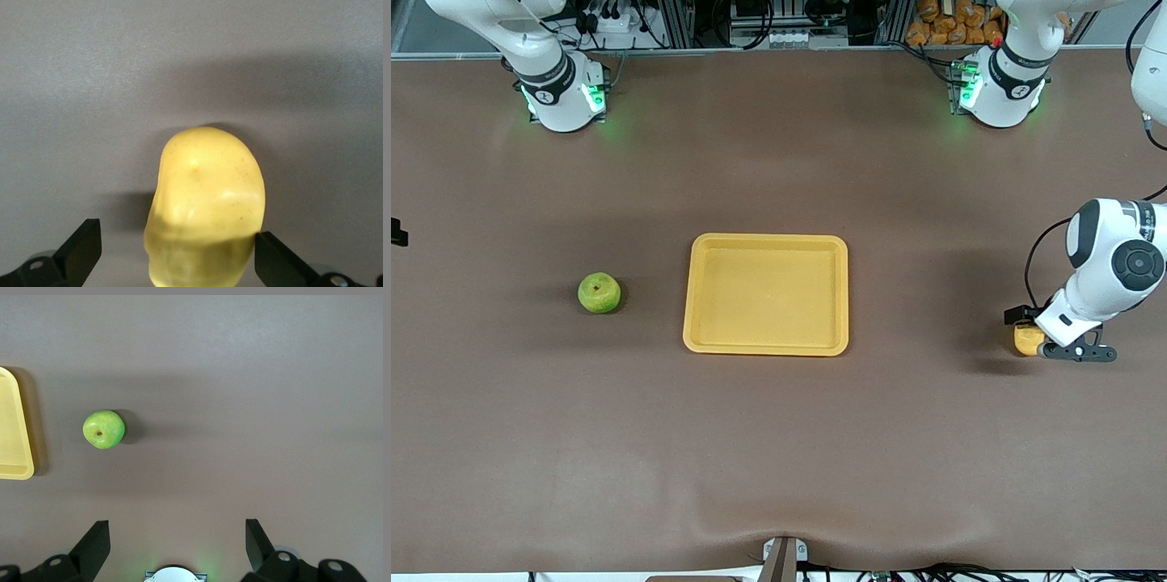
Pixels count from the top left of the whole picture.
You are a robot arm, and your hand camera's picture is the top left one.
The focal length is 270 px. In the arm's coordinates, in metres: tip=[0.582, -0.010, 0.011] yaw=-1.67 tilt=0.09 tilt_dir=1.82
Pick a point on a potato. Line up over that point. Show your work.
Potato: at (204, 210)
Spot straight below the gripper: (181, 237)
Error right in the image ≈ 0.017 m
Error up in the image ≈ 0.029 m
Image right, in the arm's axes = (cos(yaw), sin(yaw)) = (cos(-1.67), sin(-1.67)) = (-0.099, -0.995)
Image up, in the arm's axes = (-sin(yaw), cos(yaw)) = (0.995, -0.099)
Move = error right × image right + error up × image up = 0.017 × (-0.099, -0.995) + 0.029 × (0.995, -0.099) = (0.027, -0.020) m
Goal = tip + move = (0.582, -0.010) + (0.027, -0.020) = (0.609, -0.030) m
Length of the move = √(0.027² + (-0.020)²) = 0.034 m
Lined up to begin with (within 0.02 m)? 0.034 ≥ 0.02, so no
